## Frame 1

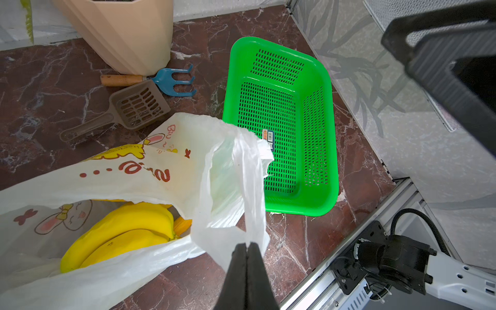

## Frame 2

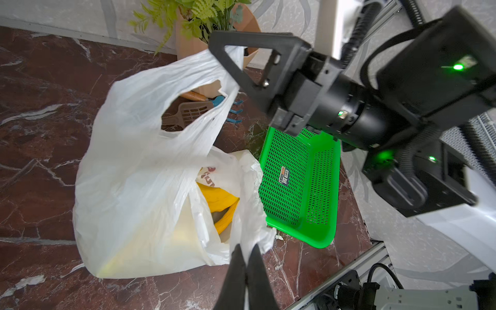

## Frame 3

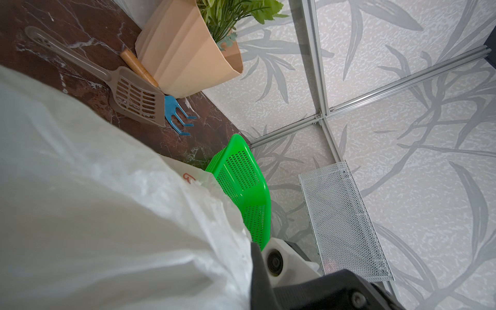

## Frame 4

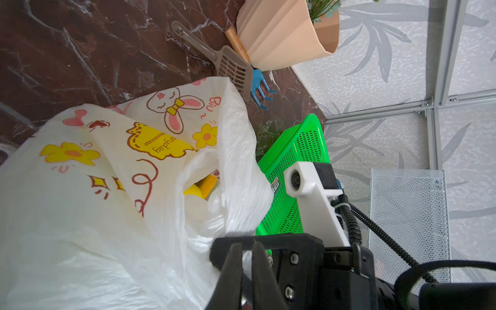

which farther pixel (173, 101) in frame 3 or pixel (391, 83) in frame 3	pixel (391, 83) in frame 3
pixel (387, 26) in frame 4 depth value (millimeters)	467
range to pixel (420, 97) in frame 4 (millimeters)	645
